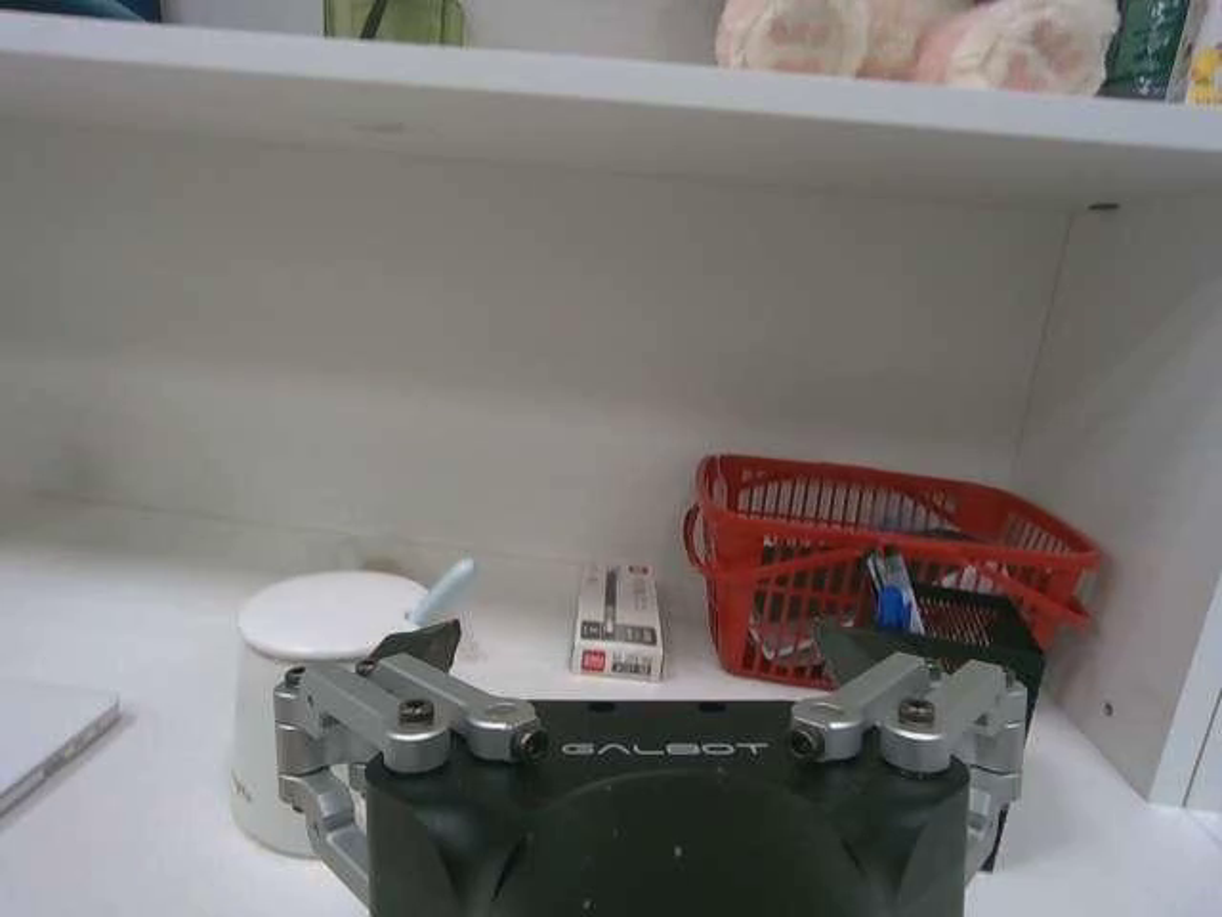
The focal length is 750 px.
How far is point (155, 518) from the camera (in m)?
0.656
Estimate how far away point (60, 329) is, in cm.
64.7
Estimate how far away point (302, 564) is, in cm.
59.7
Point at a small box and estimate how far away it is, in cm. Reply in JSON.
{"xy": [617, 619], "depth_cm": 50.4}
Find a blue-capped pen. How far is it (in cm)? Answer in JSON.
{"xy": [886, 591], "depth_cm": 32.4}
